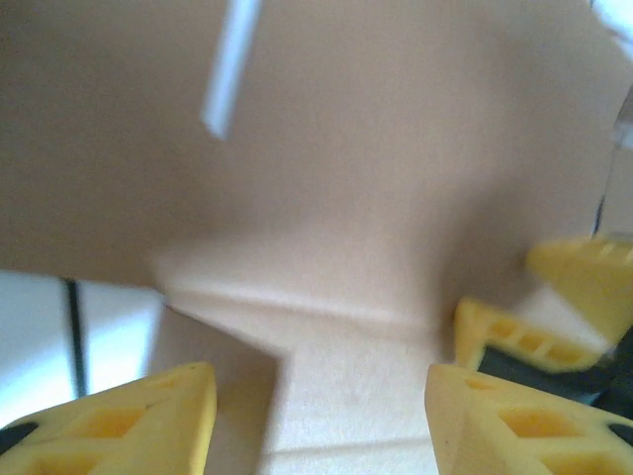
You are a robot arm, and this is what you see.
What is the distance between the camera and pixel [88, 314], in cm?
The camera is separated from pixel [88, 314] by 10.5 centimeters.
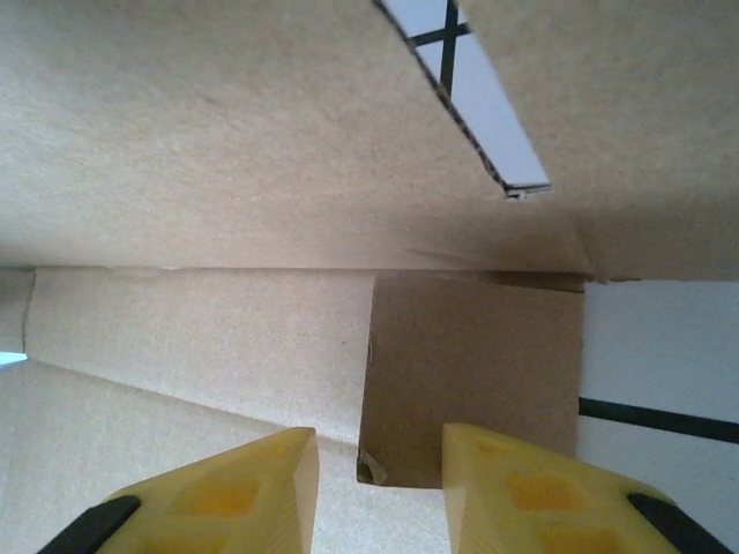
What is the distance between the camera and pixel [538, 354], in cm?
The camera is separated from pixel [538, 354] by 10.0 centimeters.
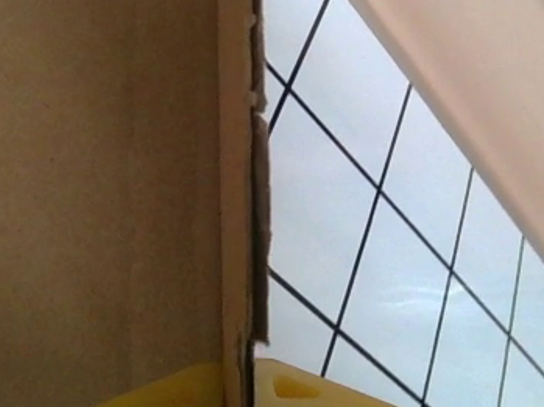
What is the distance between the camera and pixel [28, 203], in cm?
The camera is separated from pixel [28, 203] by 15.8 centimeters.
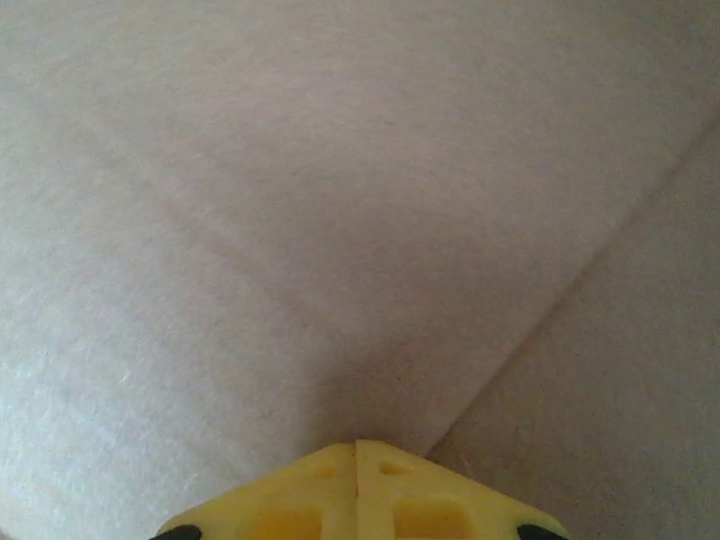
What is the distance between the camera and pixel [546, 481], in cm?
The camera is separated from pixel [546, 481] by 9.7 centimeters.
